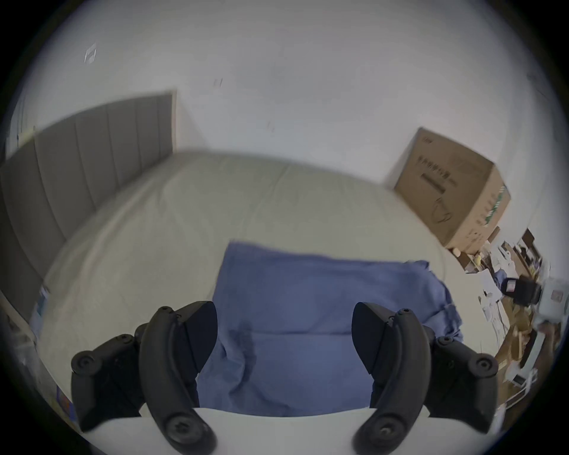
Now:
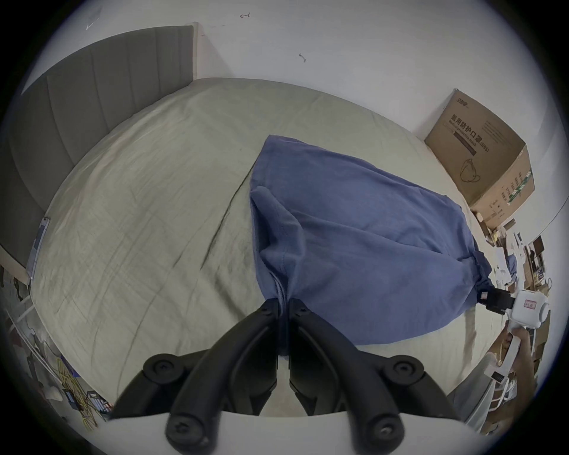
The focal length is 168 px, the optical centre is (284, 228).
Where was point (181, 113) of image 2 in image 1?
[157, 205]
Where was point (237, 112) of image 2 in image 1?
[206, 207]
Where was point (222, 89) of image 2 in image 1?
[196, 172]
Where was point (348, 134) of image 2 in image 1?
[309, 218]
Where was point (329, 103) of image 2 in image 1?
[295, 178]
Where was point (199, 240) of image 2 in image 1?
hidden
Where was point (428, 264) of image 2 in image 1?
hidden
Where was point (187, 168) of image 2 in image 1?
[163, 278]
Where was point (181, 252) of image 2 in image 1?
hidden
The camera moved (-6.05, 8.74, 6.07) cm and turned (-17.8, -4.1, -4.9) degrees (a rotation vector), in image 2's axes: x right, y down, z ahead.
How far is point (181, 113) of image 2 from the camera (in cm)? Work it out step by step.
Match in image 1: (157, 205)
Lens distortion: too large to triangulate
Depth: about 33.2 cm
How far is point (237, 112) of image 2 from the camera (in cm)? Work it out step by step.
Match in image 1: (206, 207)
Lens distortion: too large to triangulate
Depth: about 36.0 cm
